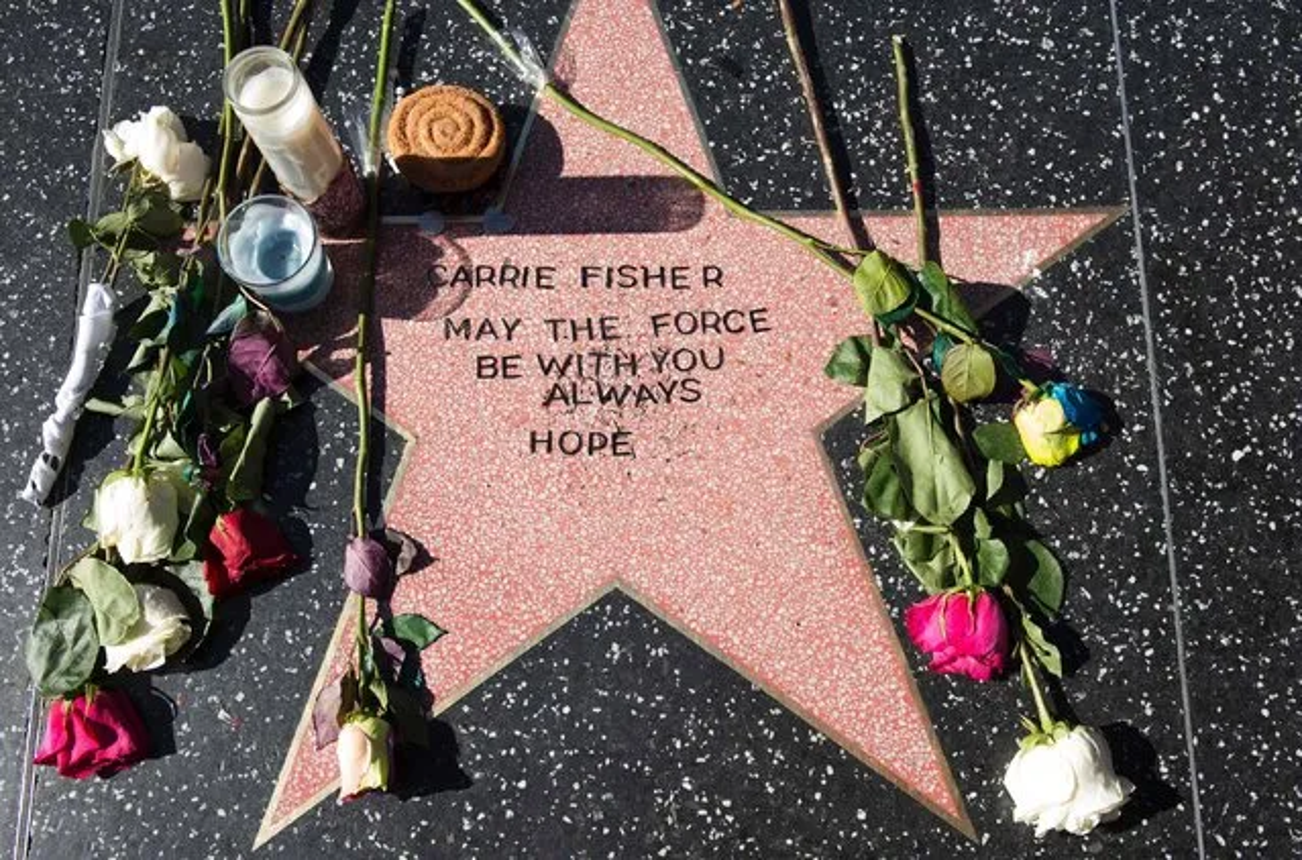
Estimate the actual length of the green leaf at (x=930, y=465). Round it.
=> 10 cm
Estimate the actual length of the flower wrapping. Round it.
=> 18 cm
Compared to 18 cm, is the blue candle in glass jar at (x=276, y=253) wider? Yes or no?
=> no
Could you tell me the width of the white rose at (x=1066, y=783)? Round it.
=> 9 cm
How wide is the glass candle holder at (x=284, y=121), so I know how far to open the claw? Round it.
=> 6 cm
